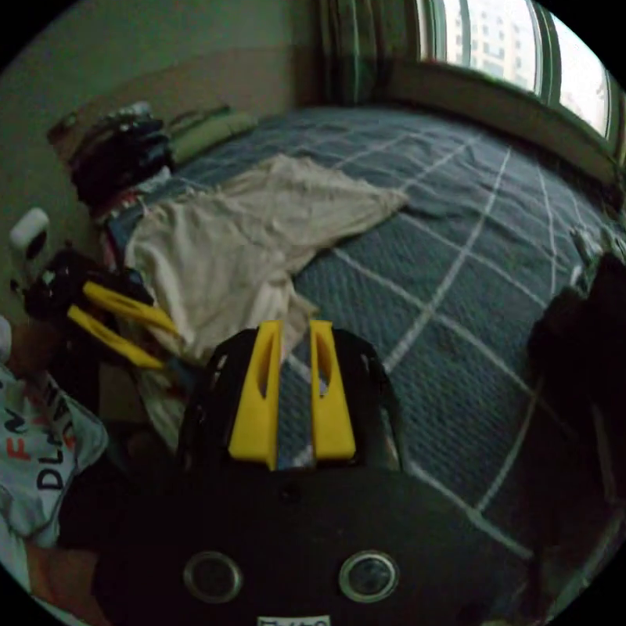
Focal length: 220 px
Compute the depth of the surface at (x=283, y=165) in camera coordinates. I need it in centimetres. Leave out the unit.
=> 56.1
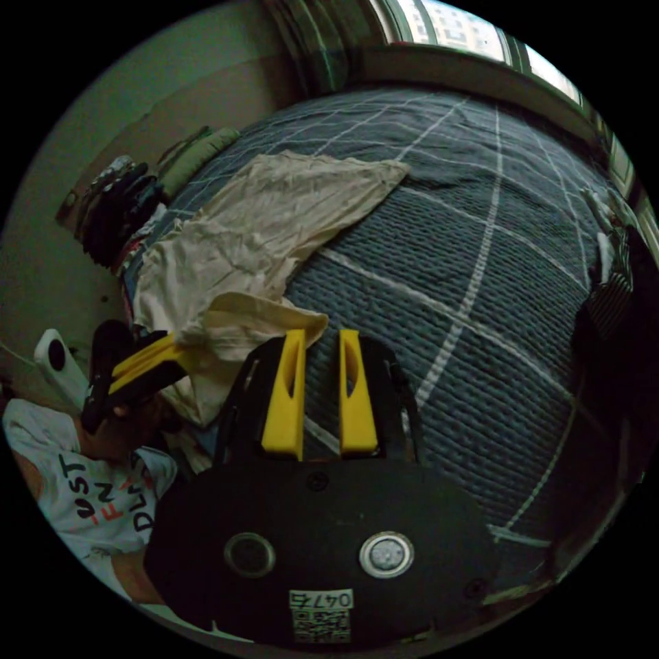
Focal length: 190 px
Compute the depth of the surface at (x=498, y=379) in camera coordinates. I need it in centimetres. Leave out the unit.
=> 14.9
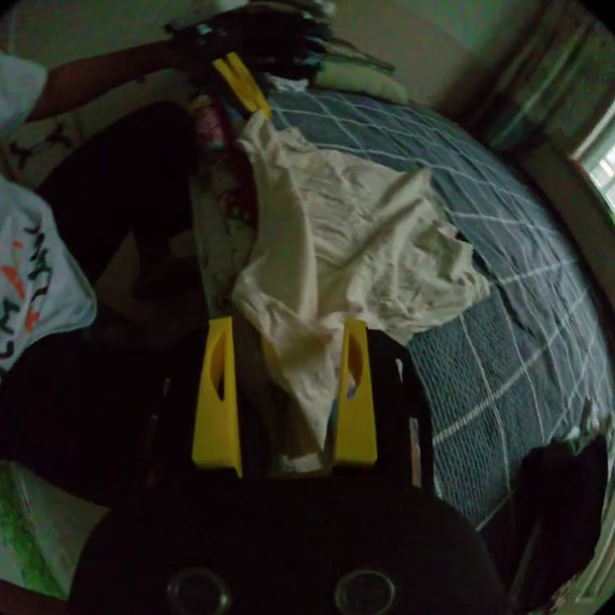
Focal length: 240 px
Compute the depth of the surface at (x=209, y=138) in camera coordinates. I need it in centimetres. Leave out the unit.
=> 41.3
